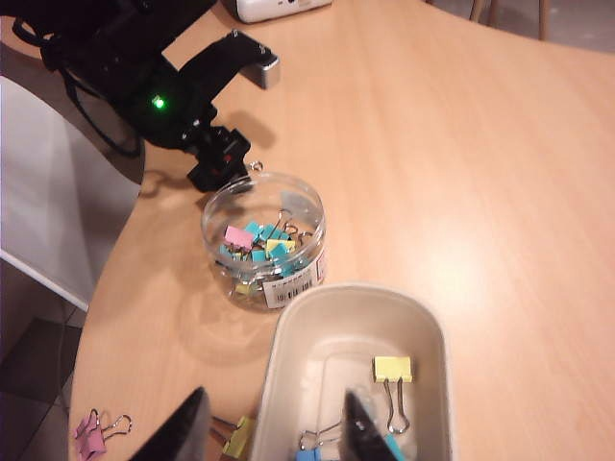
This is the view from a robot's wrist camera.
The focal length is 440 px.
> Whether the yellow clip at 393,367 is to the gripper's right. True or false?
true
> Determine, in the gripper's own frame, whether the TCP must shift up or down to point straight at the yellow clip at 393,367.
down
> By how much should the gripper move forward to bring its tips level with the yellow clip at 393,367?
151 millimeters
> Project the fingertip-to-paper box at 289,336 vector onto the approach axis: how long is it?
151 millimeters
